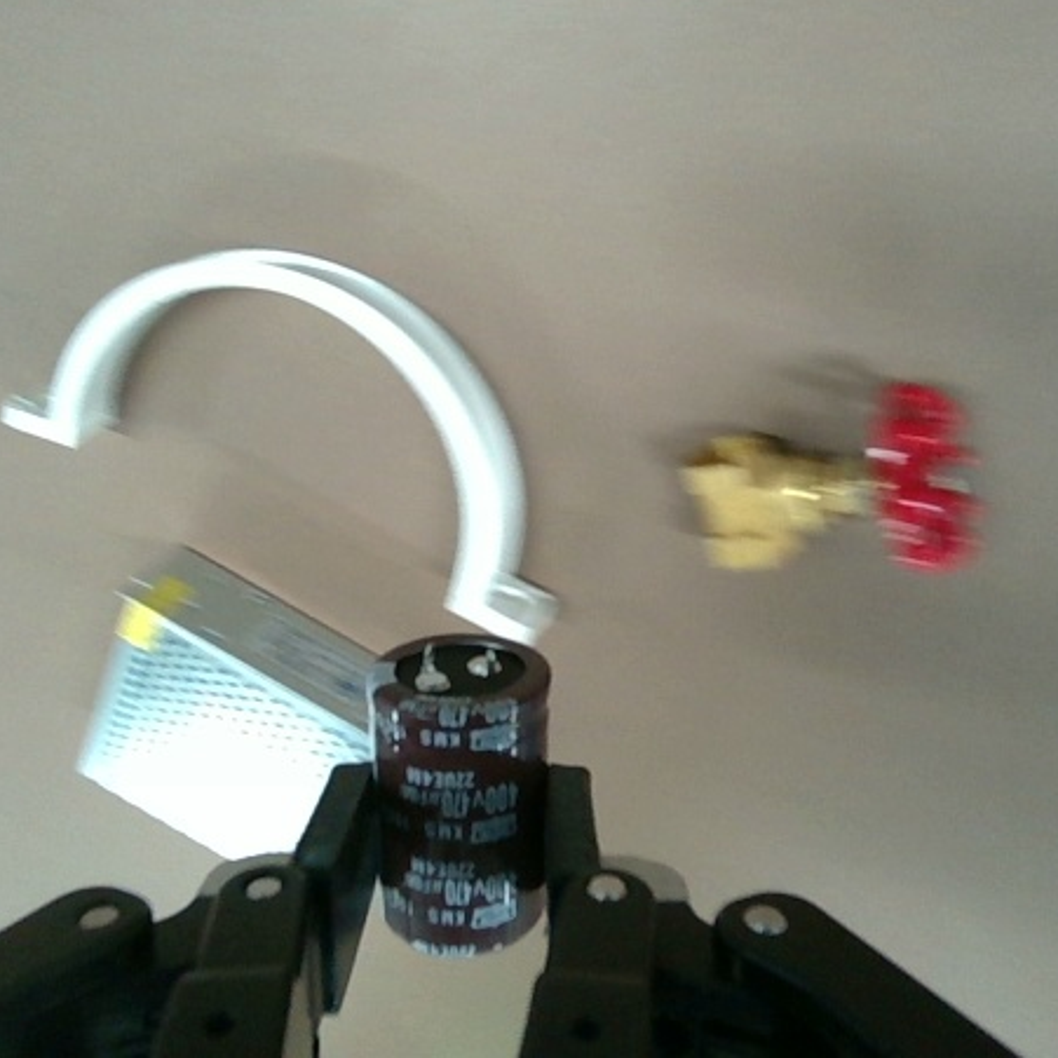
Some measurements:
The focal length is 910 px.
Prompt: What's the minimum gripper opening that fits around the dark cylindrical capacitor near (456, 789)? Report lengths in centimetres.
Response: 2.7 cm.

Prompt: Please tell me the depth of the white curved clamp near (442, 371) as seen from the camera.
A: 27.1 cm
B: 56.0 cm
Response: A

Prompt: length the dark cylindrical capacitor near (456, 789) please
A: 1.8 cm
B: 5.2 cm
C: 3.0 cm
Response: B

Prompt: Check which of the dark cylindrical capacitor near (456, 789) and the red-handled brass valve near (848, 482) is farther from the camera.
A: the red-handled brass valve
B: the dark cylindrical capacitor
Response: A

